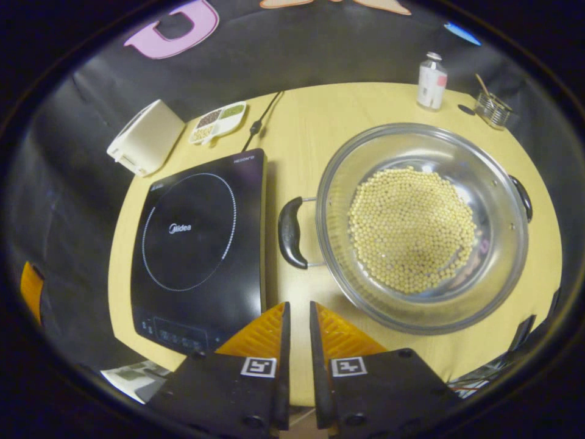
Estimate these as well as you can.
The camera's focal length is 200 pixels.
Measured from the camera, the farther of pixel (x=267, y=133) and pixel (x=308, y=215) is pixel (x=267, y=133).
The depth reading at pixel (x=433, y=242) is 8 inches.
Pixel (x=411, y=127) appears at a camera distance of 8 inches.
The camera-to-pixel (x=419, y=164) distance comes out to 9 inches.
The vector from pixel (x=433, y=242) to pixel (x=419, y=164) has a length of 5 inches.
